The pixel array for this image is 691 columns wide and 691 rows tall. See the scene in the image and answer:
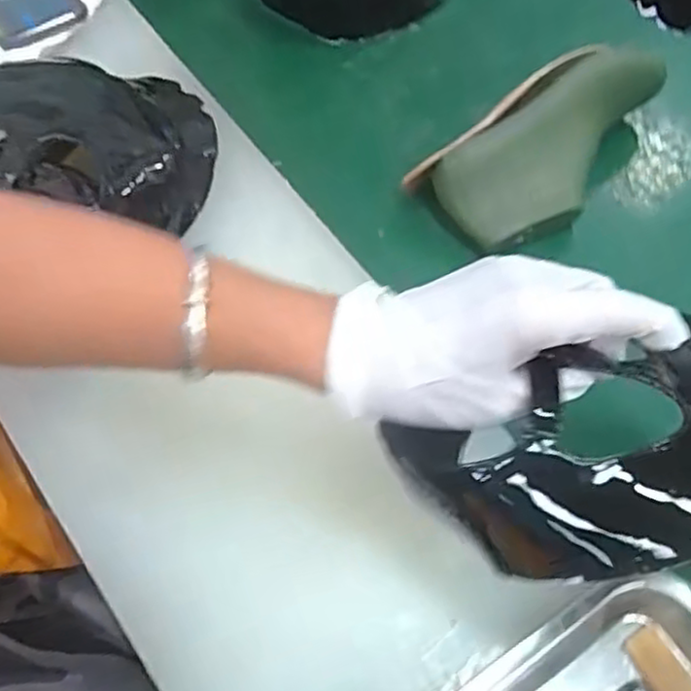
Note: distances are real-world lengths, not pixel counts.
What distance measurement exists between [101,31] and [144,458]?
0.380 meters

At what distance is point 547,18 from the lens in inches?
27.72

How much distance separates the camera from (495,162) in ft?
1.809

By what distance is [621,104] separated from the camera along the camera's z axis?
57.7 centimetres

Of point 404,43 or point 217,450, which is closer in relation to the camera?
point 217,450

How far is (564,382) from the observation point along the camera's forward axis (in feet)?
1.006

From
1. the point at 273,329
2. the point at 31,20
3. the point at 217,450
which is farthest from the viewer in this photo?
the point at 31,20

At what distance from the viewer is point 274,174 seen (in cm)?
55.4

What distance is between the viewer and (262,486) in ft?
1.400

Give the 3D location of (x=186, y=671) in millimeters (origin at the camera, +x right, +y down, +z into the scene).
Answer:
(-86, 178, 381)

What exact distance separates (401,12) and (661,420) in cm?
53.6

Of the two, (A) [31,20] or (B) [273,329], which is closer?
(B) [273,329]

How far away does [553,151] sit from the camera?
1.805ft

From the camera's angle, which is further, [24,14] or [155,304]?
[24,14]

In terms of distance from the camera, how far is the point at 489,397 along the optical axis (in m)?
0.289

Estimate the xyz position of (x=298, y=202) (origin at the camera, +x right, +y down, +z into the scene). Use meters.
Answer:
(-0.031, -0.101, 0.546)

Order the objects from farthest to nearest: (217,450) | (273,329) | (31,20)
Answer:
(31,20) → (217,450) → (273,329)

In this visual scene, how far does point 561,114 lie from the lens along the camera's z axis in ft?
1.812

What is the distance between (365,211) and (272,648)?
0.384 meters

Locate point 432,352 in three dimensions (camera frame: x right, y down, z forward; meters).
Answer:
(0.036, 0.004, 0.283)

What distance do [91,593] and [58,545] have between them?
163mm

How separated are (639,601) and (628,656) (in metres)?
0.031
